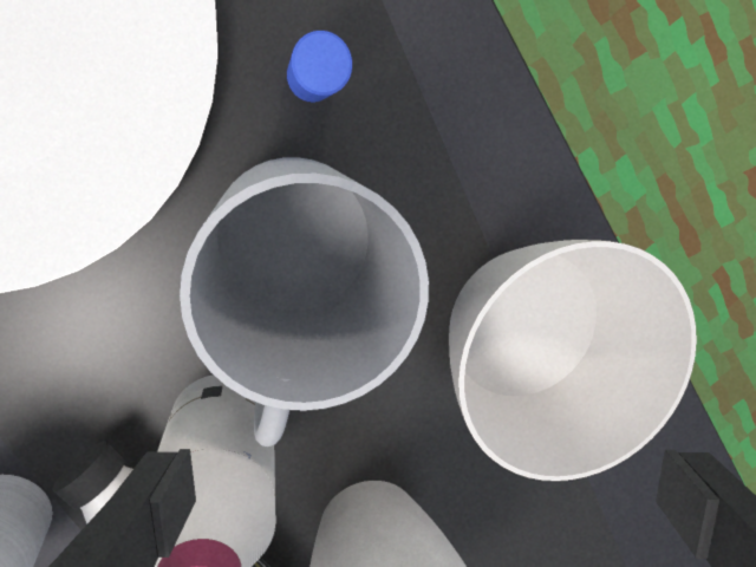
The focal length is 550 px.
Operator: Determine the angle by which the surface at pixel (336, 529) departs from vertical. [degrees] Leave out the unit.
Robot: 11
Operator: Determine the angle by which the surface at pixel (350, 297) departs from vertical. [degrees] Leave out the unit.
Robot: 0
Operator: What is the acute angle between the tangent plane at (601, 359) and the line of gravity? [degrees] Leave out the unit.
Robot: 18
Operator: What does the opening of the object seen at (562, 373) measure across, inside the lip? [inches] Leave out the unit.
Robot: 4.7
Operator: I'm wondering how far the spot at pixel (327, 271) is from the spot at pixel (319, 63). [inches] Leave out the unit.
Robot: 4.3
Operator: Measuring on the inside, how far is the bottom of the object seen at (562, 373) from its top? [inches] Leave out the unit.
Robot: 2.4
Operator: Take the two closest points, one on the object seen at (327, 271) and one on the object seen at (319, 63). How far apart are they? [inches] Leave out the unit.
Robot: 1.1
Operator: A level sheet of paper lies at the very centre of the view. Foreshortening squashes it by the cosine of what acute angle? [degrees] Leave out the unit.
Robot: 19
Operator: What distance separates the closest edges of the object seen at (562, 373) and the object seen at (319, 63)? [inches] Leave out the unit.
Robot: 4.3
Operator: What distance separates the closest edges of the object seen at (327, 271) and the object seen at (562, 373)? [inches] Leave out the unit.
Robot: 1.6
